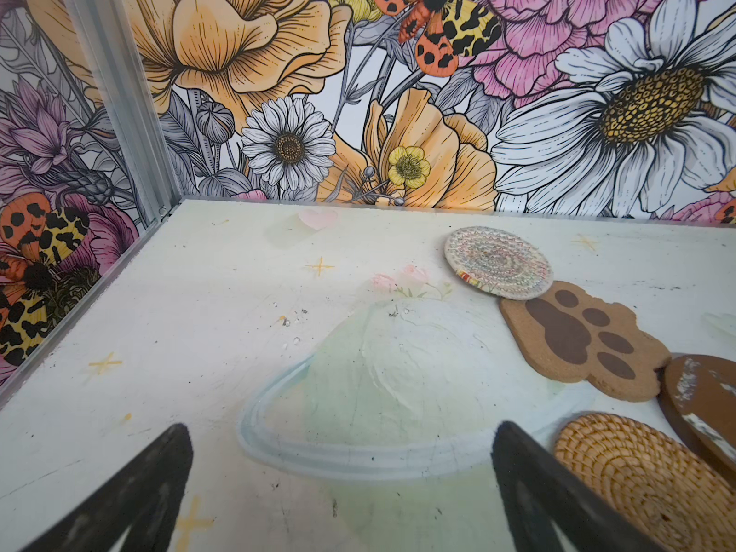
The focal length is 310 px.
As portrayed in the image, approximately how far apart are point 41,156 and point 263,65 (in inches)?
9.63

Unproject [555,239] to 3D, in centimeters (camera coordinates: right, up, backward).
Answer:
(23.0, 4.3, -40.4)

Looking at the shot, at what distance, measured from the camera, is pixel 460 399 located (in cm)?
23.4

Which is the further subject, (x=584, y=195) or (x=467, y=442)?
(x=584, y=195)

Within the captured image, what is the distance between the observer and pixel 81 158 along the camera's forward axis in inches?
12.33

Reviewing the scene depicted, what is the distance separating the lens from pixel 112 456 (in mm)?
183

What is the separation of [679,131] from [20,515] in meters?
0.700

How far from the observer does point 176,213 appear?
0.381 metres

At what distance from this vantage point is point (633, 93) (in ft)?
1.279

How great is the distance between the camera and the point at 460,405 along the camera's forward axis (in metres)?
0.230

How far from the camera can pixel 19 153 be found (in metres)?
0.249

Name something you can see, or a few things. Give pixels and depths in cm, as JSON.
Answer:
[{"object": "rattan coaster", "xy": [659, 482], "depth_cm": 20.4}]

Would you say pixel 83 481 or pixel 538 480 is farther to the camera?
pixel 83 481

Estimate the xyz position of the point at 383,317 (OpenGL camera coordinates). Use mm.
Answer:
(12, -34, -285)

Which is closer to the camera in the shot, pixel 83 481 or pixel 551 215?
pixel 83 481

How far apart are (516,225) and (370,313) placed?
0.828 feet

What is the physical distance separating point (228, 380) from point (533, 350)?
242 mm

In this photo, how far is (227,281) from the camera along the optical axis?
0.990 ft
